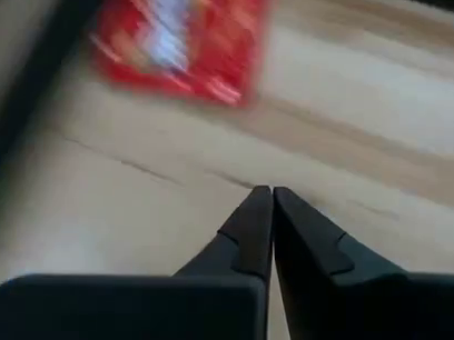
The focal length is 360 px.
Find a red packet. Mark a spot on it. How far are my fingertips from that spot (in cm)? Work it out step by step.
Where the fingertips would meet: pixel (274, 206), depth: about 11.0 cm
Red packet: pixel (178, 36), depth: about 16.2 cm
Ahead = object depth - fingertip depth = 16.2 - 11.0 = 5.2 cm
Right of the fingertips: about -3.8 cm
Down from the fingertips: about -6.7 cm
Straight-line distance = sqrt(ahead^2 + right^2 + down^2) = sqrt(5.2^2 + (-3.8)^2 + (-6.7)^2) = 9.3 cm
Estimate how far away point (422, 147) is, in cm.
15.3
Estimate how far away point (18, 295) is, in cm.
3.4
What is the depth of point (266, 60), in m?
0.163
